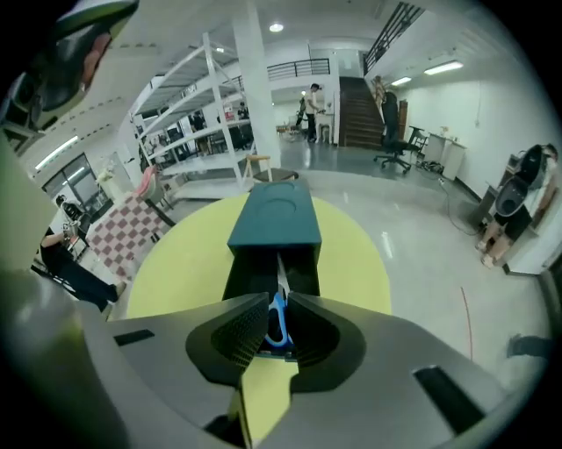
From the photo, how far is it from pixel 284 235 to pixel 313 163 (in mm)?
1876

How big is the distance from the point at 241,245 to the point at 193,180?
282.7 centimetres

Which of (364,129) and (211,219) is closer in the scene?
(211,219)

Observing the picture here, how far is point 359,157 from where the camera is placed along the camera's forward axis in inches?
75.22

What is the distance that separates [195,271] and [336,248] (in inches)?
11.42

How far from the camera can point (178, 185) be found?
7.226 feet

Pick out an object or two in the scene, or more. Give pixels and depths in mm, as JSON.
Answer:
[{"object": "box", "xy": [277, 214], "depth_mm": 236}]

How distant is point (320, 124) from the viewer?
8.840 ft

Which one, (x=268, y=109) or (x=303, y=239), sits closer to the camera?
(x=303, y=239)

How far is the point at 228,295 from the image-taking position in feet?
0.529

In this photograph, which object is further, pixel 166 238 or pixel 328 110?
pixel 328 110

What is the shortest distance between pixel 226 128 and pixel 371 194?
1.827 metres

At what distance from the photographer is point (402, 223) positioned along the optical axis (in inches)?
44.03

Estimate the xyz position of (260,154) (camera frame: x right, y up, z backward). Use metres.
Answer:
(-0.246, 0.893, -1.516)

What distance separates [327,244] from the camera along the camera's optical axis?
0.824 feet

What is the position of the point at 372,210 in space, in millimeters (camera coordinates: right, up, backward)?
(1040, 185, -1305)

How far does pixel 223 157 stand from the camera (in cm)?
152.9

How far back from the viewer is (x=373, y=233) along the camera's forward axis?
43.17 inches
